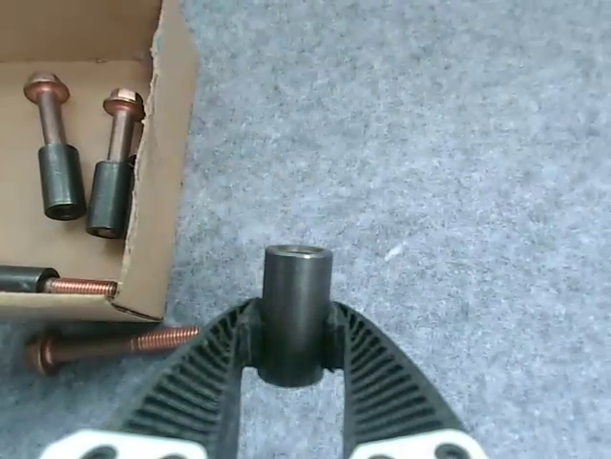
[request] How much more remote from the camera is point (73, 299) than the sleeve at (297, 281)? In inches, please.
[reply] 1.6 inches
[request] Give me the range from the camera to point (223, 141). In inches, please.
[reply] 8.9 inches
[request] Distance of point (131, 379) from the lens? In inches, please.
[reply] 7.5 inches
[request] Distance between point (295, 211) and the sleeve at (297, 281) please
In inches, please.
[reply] 4.1 inches
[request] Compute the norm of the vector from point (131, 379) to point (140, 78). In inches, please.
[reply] 6.2 inches
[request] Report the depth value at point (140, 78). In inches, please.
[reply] 9.4 inches
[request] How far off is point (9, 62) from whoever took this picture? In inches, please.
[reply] 9.4 inches
